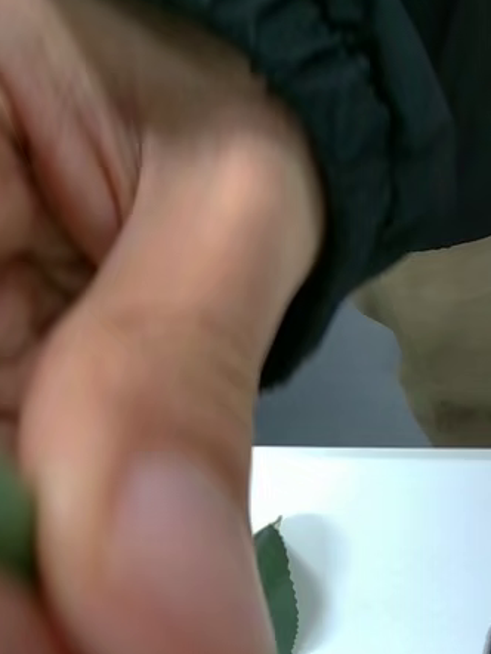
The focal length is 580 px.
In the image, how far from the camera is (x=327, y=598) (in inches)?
15.86

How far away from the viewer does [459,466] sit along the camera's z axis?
42.8cm

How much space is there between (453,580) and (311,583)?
0.099 m

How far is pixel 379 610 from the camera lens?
38.5cm

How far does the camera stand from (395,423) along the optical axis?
4.175 feet

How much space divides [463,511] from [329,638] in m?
0.130

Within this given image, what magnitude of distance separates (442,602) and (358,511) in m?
0.088

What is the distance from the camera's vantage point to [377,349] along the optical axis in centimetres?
142.0

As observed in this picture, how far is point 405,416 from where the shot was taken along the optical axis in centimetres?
127.5

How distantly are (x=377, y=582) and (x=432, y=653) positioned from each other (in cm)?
5.6

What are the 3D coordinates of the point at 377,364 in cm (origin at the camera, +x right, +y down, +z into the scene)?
(31.7, 9.1, 139.1)

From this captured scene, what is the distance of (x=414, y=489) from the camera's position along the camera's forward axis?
430mm

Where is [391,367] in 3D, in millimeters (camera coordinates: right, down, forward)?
(343, 97, 1369)

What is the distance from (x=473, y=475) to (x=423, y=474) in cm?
3.6

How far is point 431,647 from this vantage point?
35.9 centimetres

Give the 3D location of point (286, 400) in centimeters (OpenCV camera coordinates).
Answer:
(10.0, 18.2, 143.4)

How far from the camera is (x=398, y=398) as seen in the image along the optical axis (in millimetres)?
1310

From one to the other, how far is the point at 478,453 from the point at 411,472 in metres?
0.051
